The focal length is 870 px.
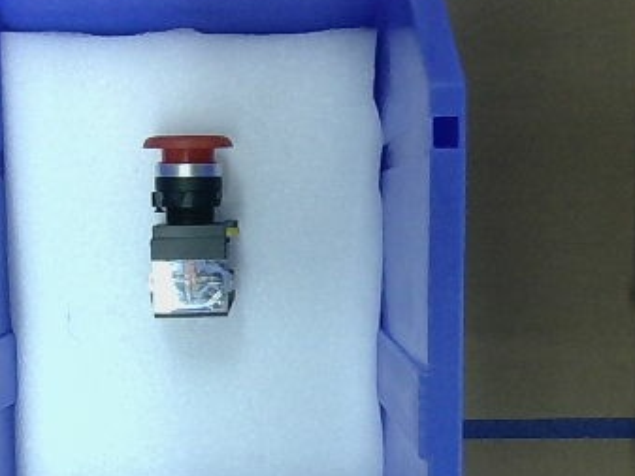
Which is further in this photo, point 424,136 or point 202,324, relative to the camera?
point 202,324

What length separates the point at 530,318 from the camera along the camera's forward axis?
439 mm

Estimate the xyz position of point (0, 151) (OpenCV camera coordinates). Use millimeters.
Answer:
(-145, -40, 394)

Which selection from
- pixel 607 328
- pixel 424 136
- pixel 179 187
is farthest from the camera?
pixel 607 328

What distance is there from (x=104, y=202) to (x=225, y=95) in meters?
0.074

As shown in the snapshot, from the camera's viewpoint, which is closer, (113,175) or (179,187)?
(179,187)

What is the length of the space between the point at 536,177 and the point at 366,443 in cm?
15.3

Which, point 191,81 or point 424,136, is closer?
point 424,136

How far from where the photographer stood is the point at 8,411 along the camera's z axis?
38.7 cm

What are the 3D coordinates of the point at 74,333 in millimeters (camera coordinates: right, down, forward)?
(-113, 45, 398)

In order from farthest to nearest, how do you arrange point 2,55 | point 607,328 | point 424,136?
point 607,328 > point 2,55 > point 424,136

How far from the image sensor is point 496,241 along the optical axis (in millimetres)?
437

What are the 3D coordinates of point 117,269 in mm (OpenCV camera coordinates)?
(-92, 15, 399)

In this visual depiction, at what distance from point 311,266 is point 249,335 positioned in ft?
0.142

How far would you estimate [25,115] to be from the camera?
1.294ft

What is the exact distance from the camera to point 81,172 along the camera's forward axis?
1.302 feet

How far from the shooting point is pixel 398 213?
365mm

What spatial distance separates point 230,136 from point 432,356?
15.5cm

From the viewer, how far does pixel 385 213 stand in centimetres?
40.0

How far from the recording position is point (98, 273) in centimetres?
39.8

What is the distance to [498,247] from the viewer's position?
437 mm

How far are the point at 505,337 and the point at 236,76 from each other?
182 millimetres

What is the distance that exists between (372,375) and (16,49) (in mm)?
220
